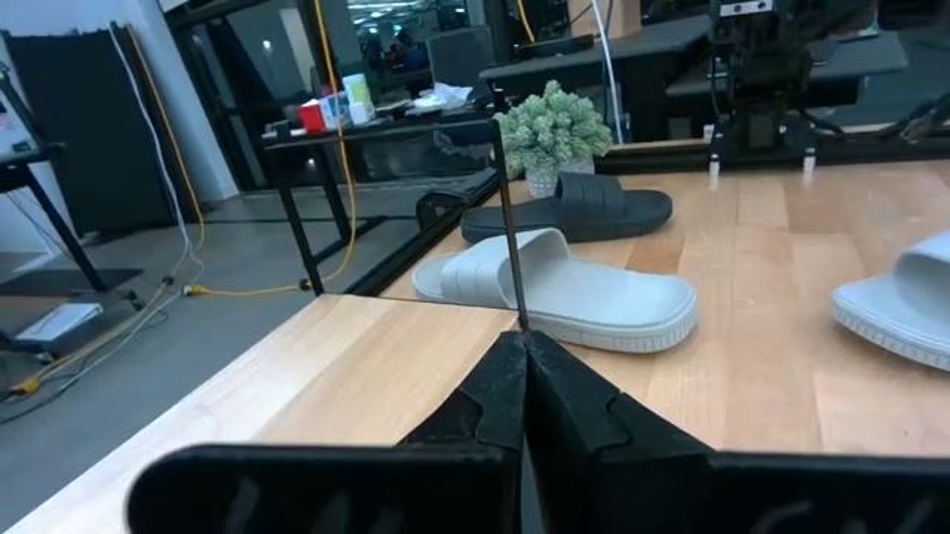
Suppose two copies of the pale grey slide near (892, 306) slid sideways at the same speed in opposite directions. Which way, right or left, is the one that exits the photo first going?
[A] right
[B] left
A
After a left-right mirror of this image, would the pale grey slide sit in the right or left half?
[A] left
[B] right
A
